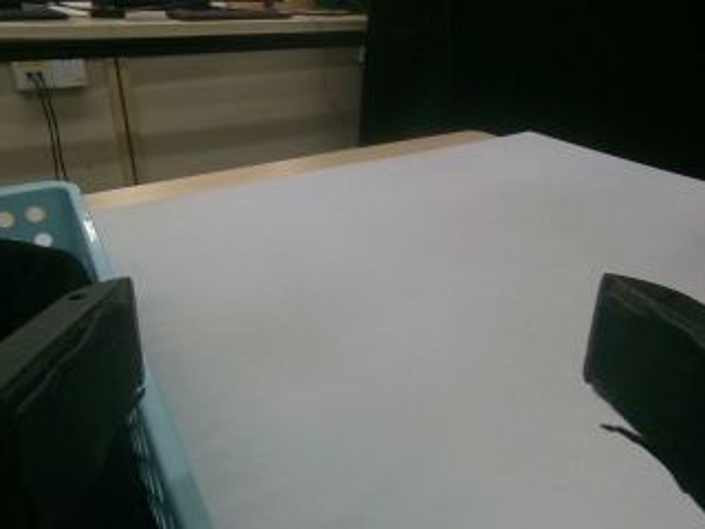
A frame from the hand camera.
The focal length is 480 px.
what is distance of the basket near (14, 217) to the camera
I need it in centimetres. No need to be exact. 24 cm, roughly.
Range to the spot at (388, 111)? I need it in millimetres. Maybe 1615 mm.
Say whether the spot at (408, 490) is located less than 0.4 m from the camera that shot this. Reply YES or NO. YES
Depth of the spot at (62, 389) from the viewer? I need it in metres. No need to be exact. 0.06 m from the camera.
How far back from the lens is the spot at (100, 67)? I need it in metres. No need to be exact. Maybe 1.29 m.
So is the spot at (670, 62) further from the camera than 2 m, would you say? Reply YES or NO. NO
